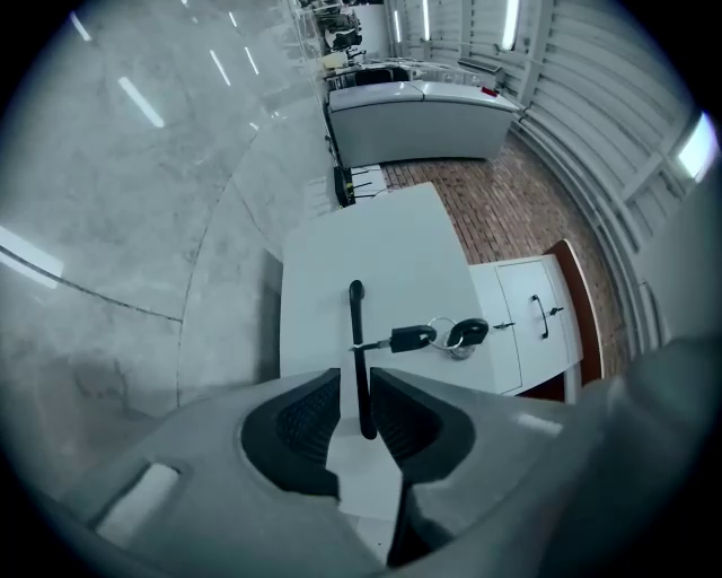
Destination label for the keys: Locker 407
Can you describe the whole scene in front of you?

Your gripper is at a black handle on a white piece of furniture, with keys on a ring next to it. Another white unit with a handle stands to the right, and a long pale counter is further back. The room has a shiny grey floor, a brick-patterned area and a ribbed pale wall.

How much is the distance from the spot at pixel (x=513, y=296) to the black key @ (x=412, y=338)?

approx. 433 mm

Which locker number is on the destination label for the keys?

Locker 407

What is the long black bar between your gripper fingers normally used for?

It is a handle, used for pulling the furniture's door or drawer open.

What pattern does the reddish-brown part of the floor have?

It has a brick-like pattern of small rectangles.

